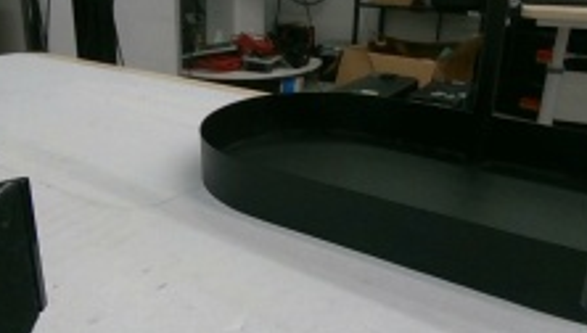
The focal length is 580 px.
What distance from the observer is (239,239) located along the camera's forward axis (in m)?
0.276

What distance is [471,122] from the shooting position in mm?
371

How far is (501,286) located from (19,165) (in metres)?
0.289

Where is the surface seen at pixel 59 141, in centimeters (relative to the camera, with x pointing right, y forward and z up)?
(-16.9, 40.2, 1.8)

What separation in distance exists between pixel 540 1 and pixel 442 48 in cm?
144.4

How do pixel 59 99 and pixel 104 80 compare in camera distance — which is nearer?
pixel 59 99

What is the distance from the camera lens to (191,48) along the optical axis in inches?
126.64

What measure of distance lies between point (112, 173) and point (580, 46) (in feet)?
7.532

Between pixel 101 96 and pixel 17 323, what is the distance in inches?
18.58

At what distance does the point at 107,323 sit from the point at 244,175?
108 mm

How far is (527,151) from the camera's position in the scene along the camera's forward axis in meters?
0.363

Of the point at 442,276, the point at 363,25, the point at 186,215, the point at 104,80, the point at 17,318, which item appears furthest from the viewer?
the point at 363,25

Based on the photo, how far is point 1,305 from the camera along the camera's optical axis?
0.076m

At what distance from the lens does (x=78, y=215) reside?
0.293 meters

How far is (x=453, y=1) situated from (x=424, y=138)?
254.3cm

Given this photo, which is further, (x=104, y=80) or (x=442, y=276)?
(x=104, y=80)

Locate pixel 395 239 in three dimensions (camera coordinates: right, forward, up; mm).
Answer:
(44, 255, -32)

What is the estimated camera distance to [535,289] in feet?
0.750

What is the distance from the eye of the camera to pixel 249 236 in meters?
0.280

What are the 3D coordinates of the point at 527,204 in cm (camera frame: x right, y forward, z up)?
(12.7, 32.3, -2.1)

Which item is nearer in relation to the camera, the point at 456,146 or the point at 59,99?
the point at 456,146

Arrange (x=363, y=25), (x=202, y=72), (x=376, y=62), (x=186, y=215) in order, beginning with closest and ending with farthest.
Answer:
(x=186, y=215)
(x=376, y=62)
(x=202, y=72)
(x=363, y=25)

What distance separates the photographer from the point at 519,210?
0.318 m
